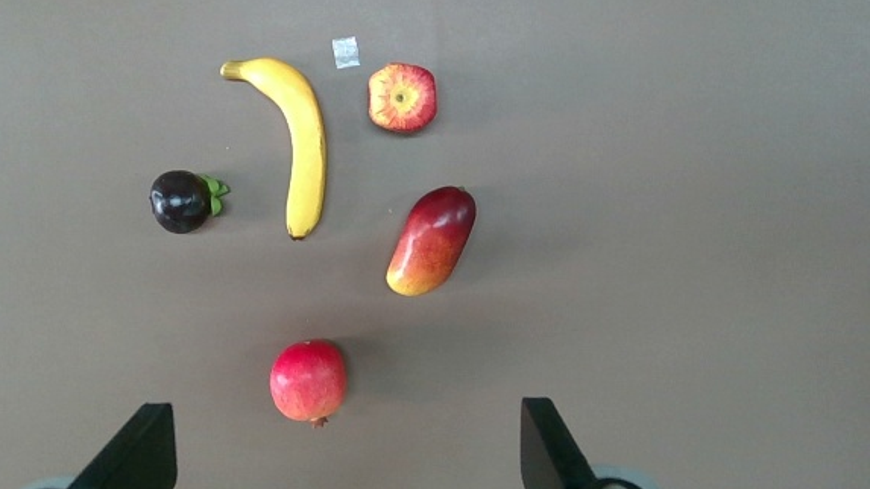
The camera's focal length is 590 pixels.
Prompt: What's the lateral misalignment of the apple at x=403, y=94 relative to the jaws? Answer in metres. Use signs: + is left.
Response: -0.023

Prompt: The apple at x=403, y=94: still ahead of the fingertips after they advance 0.2 meters in the direction they face? Yes or no?
Response: yes

Prompt: In this camera frame, is the apple at x=403, y=94 above or below where the gripper is pointing, i.e. should it move up or down?
Response: up

